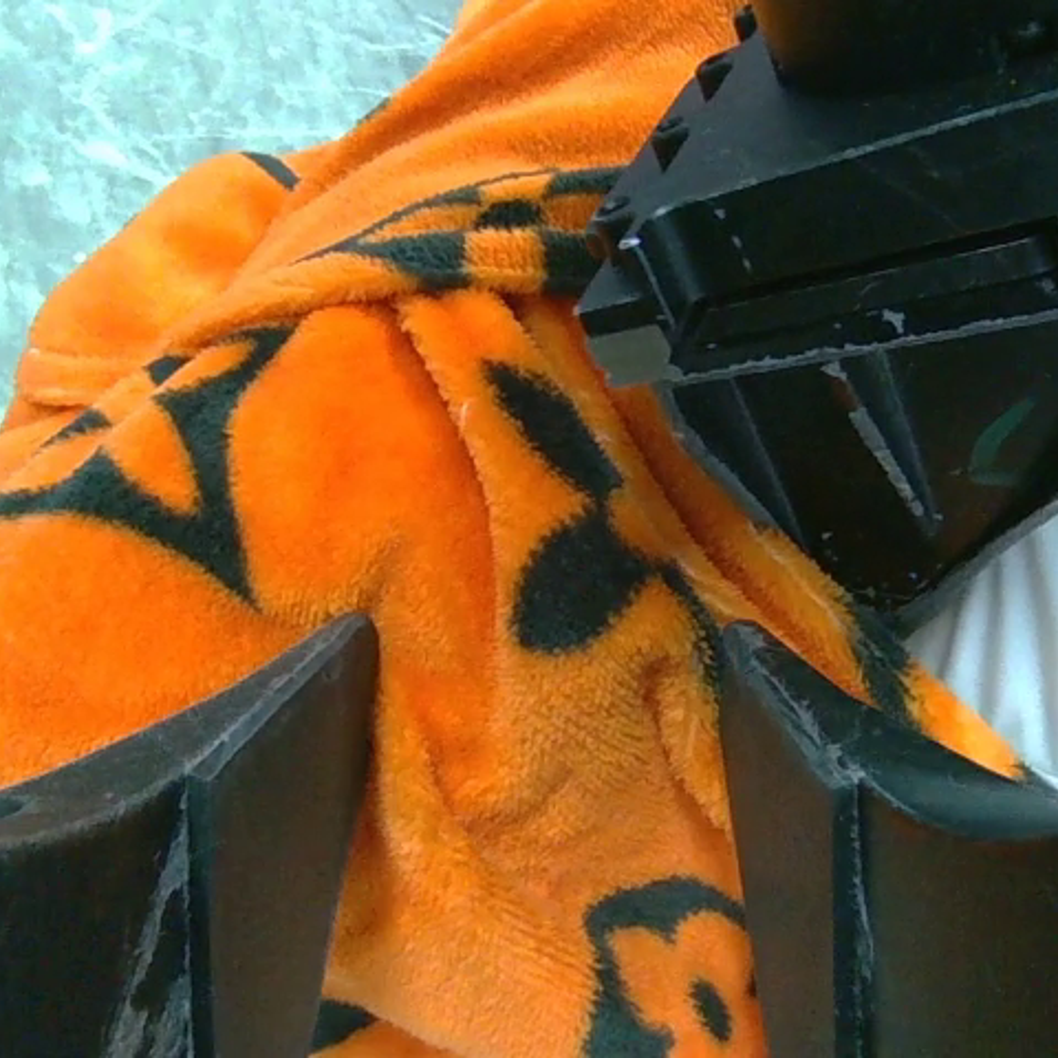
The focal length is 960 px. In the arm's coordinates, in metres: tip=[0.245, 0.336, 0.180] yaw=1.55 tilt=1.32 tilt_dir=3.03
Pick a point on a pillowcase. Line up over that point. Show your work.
Pillowcase: at (296, 486)
Where the gripper would land: (549, 644)
Error right in the picture ≈ -0.041 m
Error up in the picture ≈ 0.019 m
Picture right, in the arm's axes = (cos(yaw), sin(yaw)) = (cos(1.55), sin(1.55)) = (0.021, 1.000)
Picture up, in the arm's axes = (-sin(yaw), cos(yaw)) = (-1.000, 0.021)
Move = error right * picture right + error up * picture up = -0.041 * (0.021, 1.000) + 0.019 * (-1.000, 0.021) = (-0.020, -0.041) m
Goal = tip + move = (0.245, 0.336) + (-0.020, -0.041) = (0.225, 0.295) m
Distance to move = sqrt((-0.020)^2 + (-0.041)^2) = 0.046 m
Lined up already (within 0.02 m)? 0.046 >= 0.02, so no
